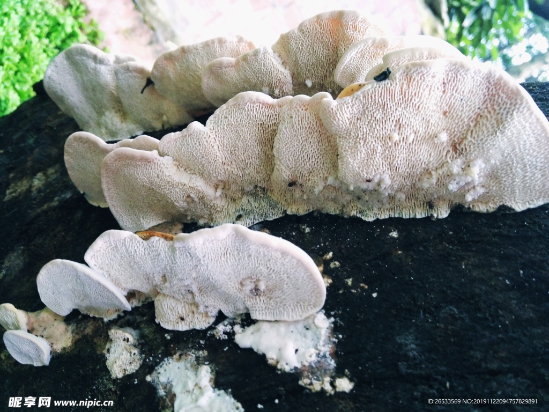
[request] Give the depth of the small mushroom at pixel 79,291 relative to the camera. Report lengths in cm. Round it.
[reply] about 18 centimetres
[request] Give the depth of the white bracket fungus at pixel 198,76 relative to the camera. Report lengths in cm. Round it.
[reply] about 22 centimetres
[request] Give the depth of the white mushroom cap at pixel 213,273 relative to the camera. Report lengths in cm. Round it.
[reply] about 16 centimetres
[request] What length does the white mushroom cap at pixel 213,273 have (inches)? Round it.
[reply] about 3 inches
